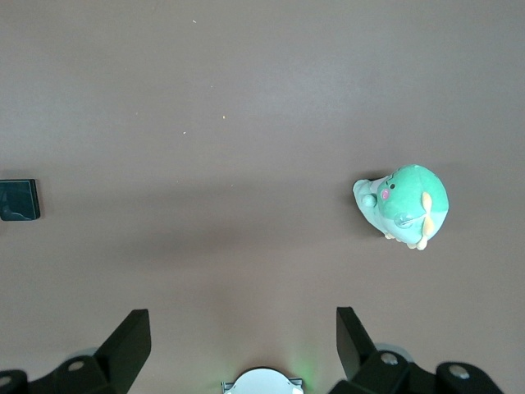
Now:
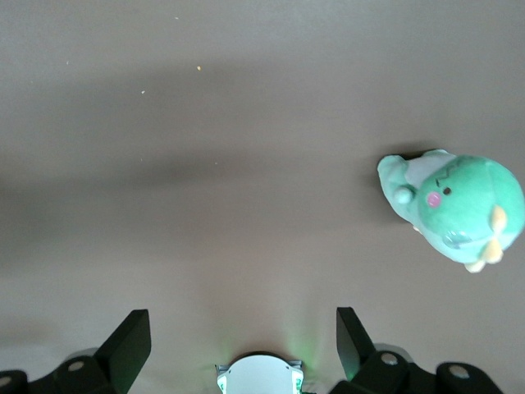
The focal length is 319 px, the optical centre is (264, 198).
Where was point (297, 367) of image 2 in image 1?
[298, 386]
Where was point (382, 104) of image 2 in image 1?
[351, 142]
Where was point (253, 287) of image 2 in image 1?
[258, 297]
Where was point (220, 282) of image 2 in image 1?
[230, 291]
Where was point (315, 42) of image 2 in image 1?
[301, 101]
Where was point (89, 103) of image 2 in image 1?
[146, 141]
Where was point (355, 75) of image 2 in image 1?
[330, 123]
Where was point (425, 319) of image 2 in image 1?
[411, 334]
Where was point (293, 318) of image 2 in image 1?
[292, 330]
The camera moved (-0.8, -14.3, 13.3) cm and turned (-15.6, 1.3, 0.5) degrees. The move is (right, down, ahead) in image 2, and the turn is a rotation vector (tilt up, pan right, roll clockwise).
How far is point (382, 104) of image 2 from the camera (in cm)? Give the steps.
Same point in image 1: (351, 142)
Lens distortion: small
Without the rotation = (351, 142) rotated by (15.6, -1.3, -0.5) degrees = (350, 45)
Shift in y = 45 − 104 = -59 px
Pixels from centre = 45 − 198 = -153 px
Depth = (focal length × move down − pixels from centre × move ahead) / shift = (319 × (-14.3) − (-153) × 13.3) / (-59) = (-4561.7 − (-2034.9)) / (-59) = -2526.8 / (-59) = 42.8 cm
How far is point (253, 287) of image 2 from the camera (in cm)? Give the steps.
Same point in image 1: (258, 297)
Lens distortion: small
Without the rotation = (258, 297) rotated by (15.6, -1.3, -0.5) degrees = (252, 207)
Shift in y = 207 − 287 = -80 px
Pixels from centre = 207 − 198 = 9 px
Depth = (focal length × move down − pixels from centre × move ahead) / shift = (319 × (-14.3) − 9 × 13.3) / (-80) = (-4561.7 − 119.7) / (-80) = -4681.4 / (-80) = 58.5 cm
